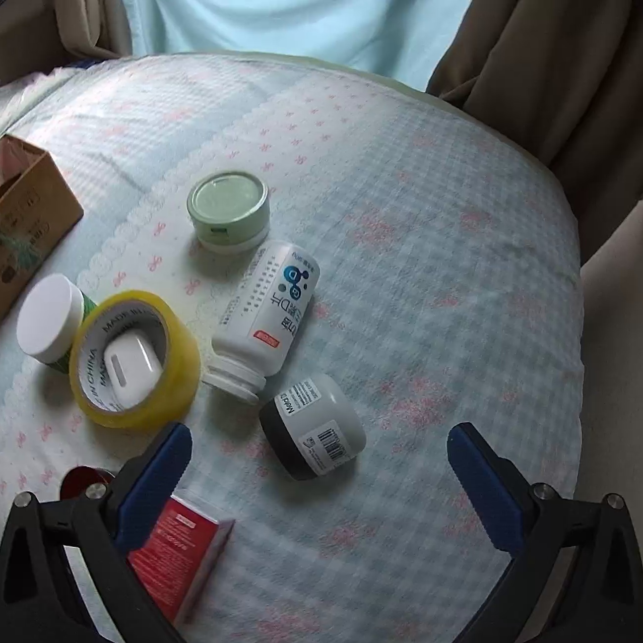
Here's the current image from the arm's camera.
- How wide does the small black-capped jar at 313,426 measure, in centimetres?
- My estimate is 4.9 cm.
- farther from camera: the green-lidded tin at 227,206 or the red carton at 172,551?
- The green-lidded tin is farther.
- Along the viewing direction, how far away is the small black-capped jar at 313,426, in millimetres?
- It's about 153 mm away.
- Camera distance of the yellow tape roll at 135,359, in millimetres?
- Around 189 mm.
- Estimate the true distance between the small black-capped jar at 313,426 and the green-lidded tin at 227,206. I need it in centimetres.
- About 17.7 cm apart.
